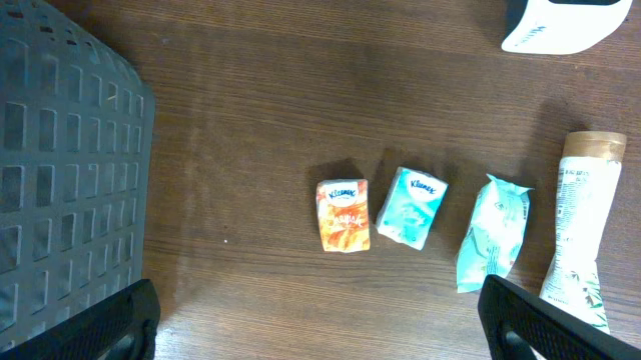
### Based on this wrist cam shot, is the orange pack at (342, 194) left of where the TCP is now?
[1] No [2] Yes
1

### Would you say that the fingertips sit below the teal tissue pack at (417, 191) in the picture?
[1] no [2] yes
2

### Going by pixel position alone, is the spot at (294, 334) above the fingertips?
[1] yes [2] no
2

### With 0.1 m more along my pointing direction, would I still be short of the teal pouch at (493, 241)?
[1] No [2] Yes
2

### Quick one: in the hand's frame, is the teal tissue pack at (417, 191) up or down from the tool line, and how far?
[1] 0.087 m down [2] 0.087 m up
1

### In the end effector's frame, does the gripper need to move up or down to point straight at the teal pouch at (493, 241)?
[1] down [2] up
1

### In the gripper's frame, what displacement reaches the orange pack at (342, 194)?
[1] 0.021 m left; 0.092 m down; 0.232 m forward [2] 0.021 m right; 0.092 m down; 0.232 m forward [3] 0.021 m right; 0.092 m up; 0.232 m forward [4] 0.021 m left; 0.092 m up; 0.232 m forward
2

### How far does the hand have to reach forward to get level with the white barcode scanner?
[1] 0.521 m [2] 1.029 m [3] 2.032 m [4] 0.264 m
4

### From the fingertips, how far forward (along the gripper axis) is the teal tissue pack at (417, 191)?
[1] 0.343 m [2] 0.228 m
2

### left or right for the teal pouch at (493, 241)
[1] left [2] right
2

